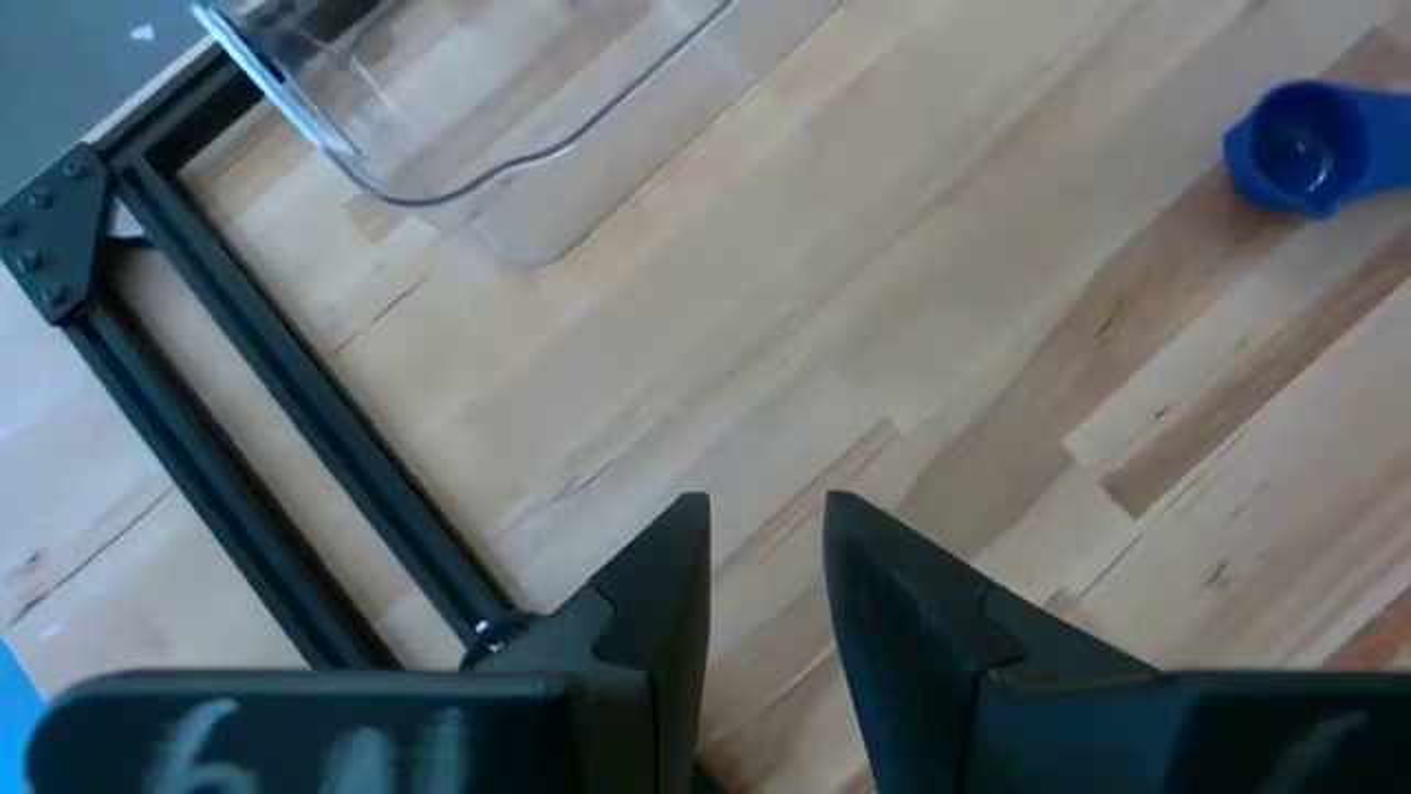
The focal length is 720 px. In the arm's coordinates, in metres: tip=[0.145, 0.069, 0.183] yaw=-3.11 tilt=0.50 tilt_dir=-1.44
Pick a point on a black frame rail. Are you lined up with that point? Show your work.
Black frame rail: pixel (60, 254)
Spot straight below the gripper: (762, 519)
Gap right in the picture ~ -0.310 m
Gap up in the picture ~ 0.117 m
Picture right, in the arm's axes = (cos(yaw), sin(yaw)) = (cos(-3.11), sin(-3.11)) = (-1.000, -0.032)
Picture up, in the arm's axes = (-sin(yaw), cos(yaw)) = (0.032, -1.000)
Move = gap right * picture right + gap up * picture up = -0.310 * (-1.000, -0.032) + 0.117 * (0.032, -1.000) = (0.314, -0.107) m
New position = tip + move = (0.145, 0.069) + (0.314, -0.107) = (0.459, -0.038) m
Length of the move = sqrt(0.314**2 + (-0.107)**2) = 0.332 m
Lined up (within 0.02 m)? 0.332 >= 0.02, so no
